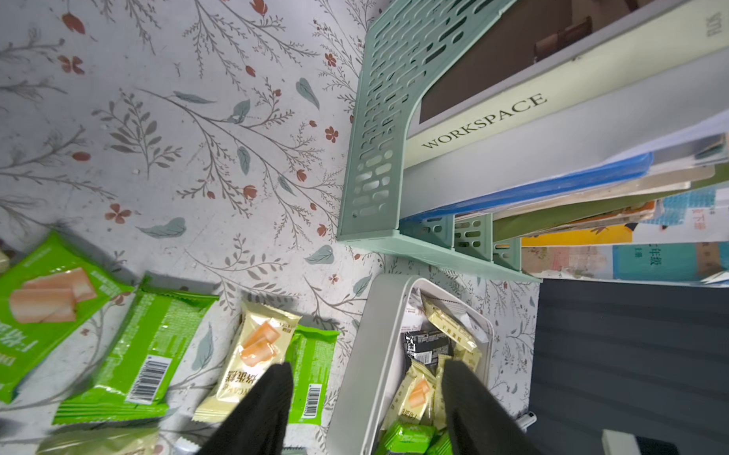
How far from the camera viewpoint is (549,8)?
0.157 m

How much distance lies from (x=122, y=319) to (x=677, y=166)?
1.153 ft

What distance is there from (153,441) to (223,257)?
0.118m

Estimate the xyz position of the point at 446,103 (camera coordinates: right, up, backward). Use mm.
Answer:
(64, 90, -206)

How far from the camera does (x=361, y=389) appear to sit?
0.254 meters

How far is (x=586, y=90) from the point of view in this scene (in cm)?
15.6

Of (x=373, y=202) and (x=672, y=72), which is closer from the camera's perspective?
(x=672, y=72)

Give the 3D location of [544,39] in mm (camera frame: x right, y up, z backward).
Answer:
(106, 104, -155)

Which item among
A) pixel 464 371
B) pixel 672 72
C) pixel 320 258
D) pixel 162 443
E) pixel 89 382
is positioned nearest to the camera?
pixel 464 371

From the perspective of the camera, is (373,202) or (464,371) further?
(373,202)

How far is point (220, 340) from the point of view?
0.687 ft

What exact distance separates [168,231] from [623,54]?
293 mm

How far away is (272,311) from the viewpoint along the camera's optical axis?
0.737ft

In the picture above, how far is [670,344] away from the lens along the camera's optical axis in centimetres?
49.3

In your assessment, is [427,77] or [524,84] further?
[427,77]

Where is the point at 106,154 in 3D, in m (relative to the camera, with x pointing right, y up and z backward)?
(-0.173, 0.046, -0.176)

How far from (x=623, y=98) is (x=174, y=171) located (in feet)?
0.967

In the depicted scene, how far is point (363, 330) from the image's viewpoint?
0.286 meters

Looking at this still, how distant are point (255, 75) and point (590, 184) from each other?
27.5cm

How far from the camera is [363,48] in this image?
332 mm

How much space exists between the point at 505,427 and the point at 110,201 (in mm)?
239

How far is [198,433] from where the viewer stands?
19.6cm

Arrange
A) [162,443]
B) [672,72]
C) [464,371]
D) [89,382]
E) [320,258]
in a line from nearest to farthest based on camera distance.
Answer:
[464,371], [672,72], [89,382], [162,443], [320,258]
